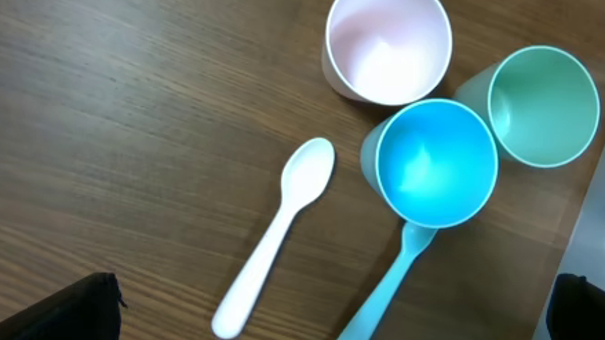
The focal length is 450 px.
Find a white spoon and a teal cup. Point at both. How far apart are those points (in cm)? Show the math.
White spoon: pixel (306, 172), depth ≈ 32.7 cm
Teal cup: pixel (534, 97), depth ≈ 33.4 cm
Gap in the image plane ≈ 17.9 cm
Depth gap = 33.4 − 32.7 = 0.7 cm
Total distance = √(gap in the image plane² + depth gap²) = √(17.9² + 0.7²) = 17.9 cm
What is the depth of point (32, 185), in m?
0.30
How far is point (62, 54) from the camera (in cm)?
30.7
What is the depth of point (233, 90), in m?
0.33
